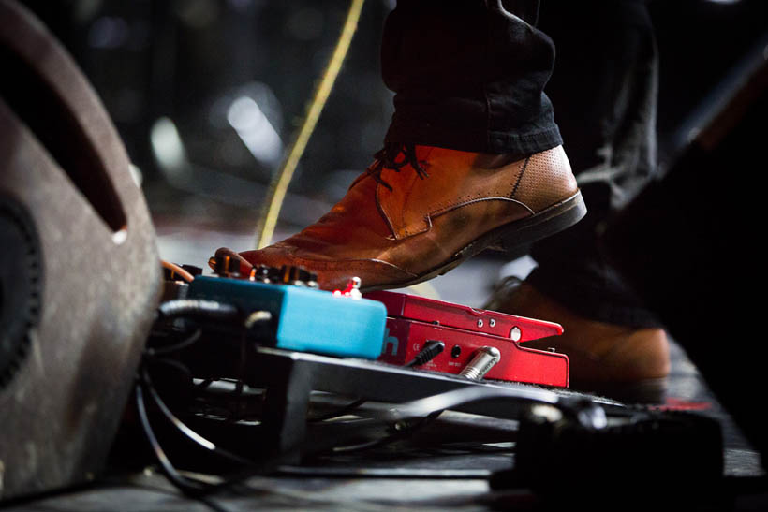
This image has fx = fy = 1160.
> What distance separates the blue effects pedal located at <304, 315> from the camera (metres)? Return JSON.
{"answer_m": 0.733}
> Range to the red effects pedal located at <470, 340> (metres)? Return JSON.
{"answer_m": 0.893}
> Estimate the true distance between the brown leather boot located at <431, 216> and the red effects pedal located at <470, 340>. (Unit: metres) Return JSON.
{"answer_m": 0.100}
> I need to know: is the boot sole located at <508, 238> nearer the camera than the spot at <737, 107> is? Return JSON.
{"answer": false}
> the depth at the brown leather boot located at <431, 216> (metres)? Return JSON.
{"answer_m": 0.892}
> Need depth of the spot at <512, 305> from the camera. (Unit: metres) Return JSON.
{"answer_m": 1.173}
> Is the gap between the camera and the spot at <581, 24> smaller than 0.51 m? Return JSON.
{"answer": false}
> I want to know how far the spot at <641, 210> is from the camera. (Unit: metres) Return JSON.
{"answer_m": 0.664}
